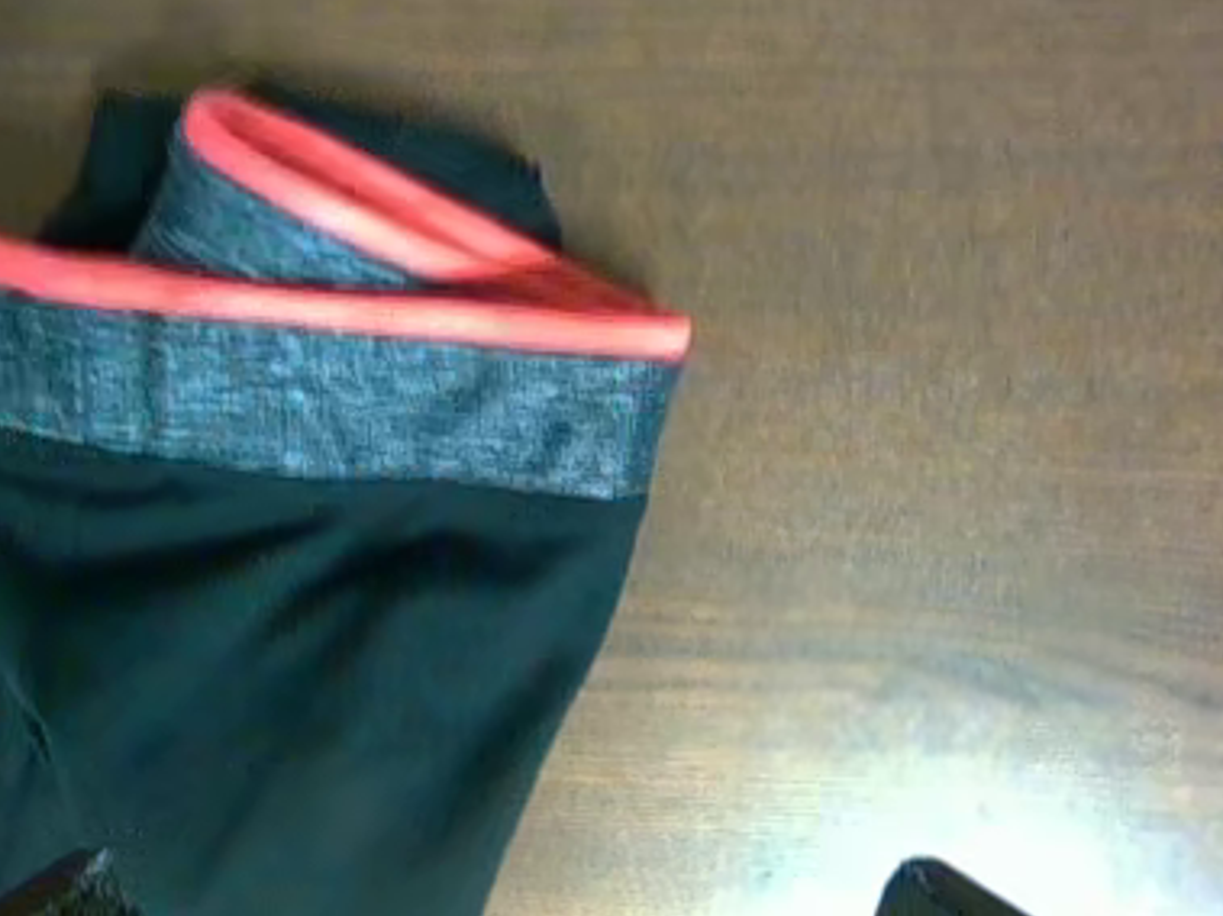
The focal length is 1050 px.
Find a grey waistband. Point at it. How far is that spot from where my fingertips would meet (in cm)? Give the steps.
Where the fingertips would meet: at (498, 909), depth ~ 9.5 cm
Grey waistband: at (321, 404), depth ~ 27.7 cm
Forward = object depth - fingertip depth = 27.7 - 9.5 = 18.2 cm
Right of the fingertips ~ -4.7 cm
Down from the fingertips ~ -6.7 cm
Total distance = sqrt(forward**2 + right**2 + down**2) = sqrt(18.2**2 + (-4.7)**2 + (-6.7)**2) = 20.0 cm
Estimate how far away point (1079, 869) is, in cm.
30.3
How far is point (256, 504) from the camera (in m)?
0.28
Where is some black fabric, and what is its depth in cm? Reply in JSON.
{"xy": [262, 659], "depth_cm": 28.7}
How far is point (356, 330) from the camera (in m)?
0.27
